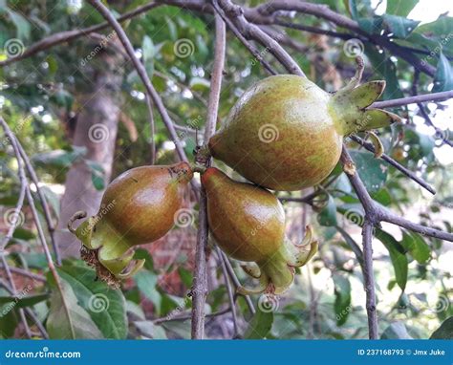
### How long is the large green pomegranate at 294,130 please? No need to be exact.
About 8 cm

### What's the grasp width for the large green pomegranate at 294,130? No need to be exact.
About 5 cm

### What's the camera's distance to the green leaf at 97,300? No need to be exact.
About 42 cm

